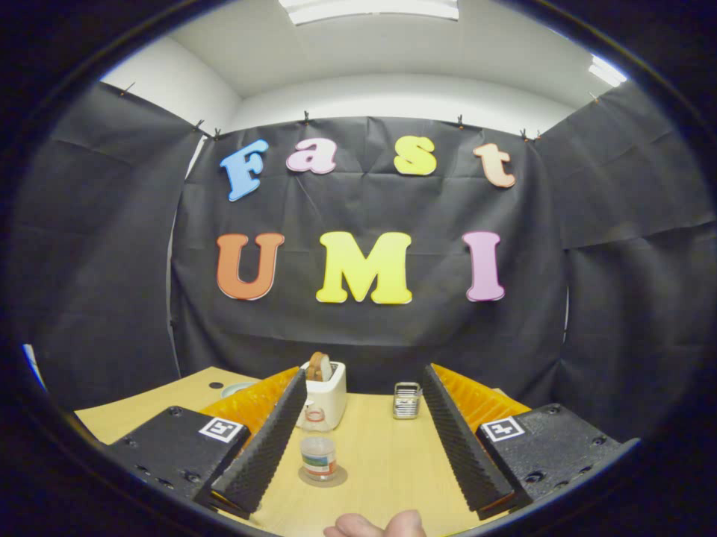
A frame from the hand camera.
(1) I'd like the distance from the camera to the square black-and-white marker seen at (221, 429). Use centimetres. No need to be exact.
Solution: About 6 cm.
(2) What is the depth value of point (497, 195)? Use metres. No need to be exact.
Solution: 0.86 m.
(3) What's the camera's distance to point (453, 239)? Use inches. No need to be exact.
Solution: Maybe 34 in.
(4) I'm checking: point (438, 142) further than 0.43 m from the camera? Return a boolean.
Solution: true
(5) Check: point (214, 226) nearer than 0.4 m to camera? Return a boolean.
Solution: false
